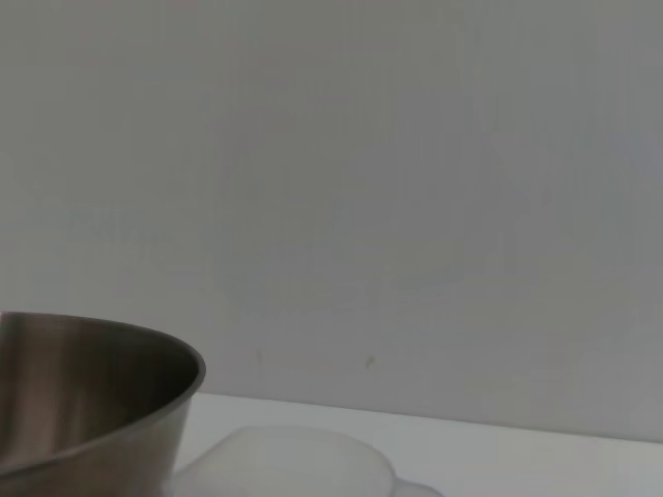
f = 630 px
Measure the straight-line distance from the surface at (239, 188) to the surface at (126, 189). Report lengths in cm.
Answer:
9.1 cm
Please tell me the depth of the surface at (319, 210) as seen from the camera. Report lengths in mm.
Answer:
477 mm
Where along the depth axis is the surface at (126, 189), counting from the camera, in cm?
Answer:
49.3 cm
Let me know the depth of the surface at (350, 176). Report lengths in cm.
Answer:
47.0 cm
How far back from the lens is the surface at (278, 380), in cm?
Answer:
51.0 cm
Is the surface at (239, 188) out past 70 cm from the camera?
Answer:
no
